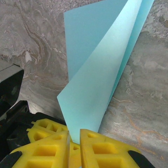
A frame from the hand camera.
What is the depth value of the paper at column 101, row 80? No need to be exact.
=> Around 4 inches
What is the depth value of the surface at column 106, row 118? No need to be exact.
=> Around 5 inches
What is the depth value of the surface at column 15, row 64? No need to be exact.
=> Around 5 inches
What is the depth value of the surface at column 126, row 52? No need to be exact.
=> Around 4 inches
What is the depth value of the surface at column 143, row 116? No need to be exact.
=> Around 4 inches
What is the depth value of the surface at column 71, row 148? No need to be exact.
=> Around 5 inches
